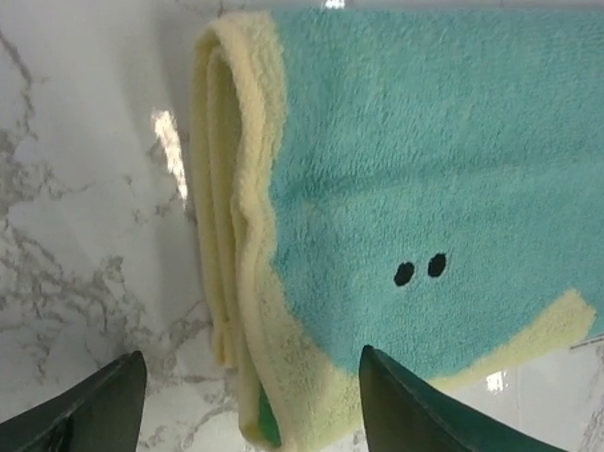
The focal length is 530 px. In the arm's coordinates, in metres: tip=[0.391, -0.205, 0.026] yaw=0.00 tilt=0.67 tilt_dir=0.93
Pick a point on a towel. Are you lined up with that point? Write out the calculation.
Towel: at (431, 186)
Where the gripper would land if lowered vertically: (248, 359)
Gap right in the image: about 0.058 m
Gap up in the image: about 0.045 m
Image right, in the arm's axes = (cos(yaw), sin(yaw)) = (cos(0.00), sin(0.00)) = (1.000, 0.000)
Image up, in the arm's axes = (-sin(yaw), cos(yaw)) = (0.000, 1.000)
Move = gap right * image right + gap up * image up = 0.058 * (1.000, 0.000) + 0.045 * (0.000, 1.000) = (0.058, 0.045) m
New position = tip + move = (0.391, -0.205) + (0.058, 0.045) = (0.449, -0.160) m
Distance to move = sqrt(0.058^2 + 0.045^2) = 0.073 m
Lined up (within 0.02 m)? 0.073 >= 0.02, so no
